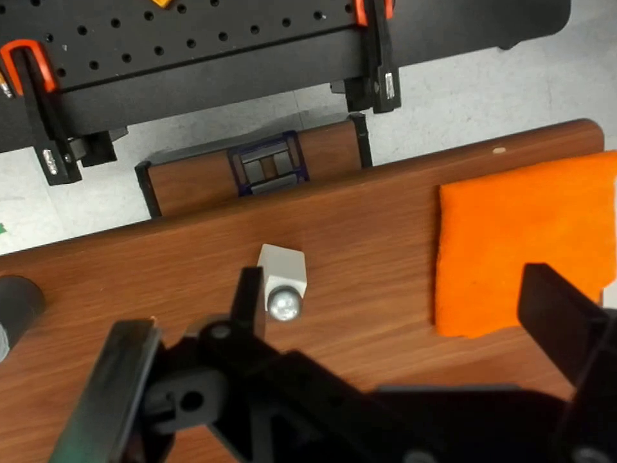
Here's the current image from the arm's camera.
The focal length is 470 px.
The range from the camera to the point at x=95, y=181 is 1048 mm.
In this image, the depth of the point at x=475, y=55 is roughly 1107 mm.
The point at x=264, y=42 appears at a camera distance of 374 mm.
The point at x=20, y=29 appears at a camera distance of 347 mm.
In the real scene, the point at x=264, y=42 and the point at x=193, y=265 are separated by 187 mm, point to point.
